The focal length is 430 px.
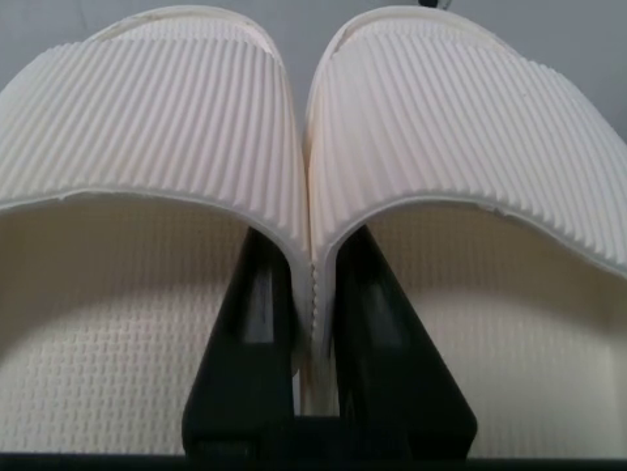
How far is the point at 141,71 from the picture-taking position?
0.118 meters

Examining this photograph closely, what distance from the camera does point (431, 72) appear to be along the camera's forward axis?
0.418 ft

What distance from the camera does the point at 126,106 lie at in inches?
4.12

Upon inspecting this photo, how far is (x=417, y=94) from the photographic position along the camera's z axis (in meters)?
0.117

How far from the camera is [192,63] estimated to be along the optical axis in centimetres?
12.3

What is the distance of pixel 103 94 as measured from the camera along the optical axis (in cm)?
10.7

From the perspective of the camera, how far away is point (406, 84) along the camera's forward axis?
0.118 m

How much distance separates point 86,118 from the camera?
98mm
